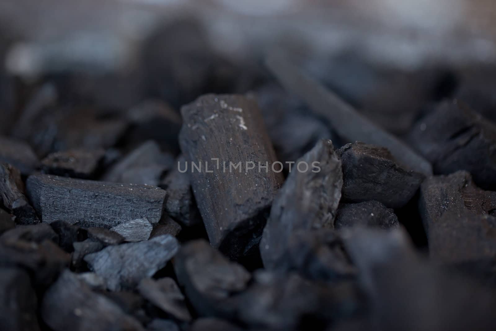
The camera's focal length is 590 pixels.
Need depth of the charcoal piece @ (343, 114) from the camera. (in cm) Approximately 29.7 cm.
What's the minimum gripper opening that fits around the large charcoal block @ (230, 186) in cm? Approximately 3.6 cm.
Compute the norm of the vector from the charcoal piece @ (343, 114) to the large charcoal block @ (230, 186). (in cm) Approximately 9.0 cm.
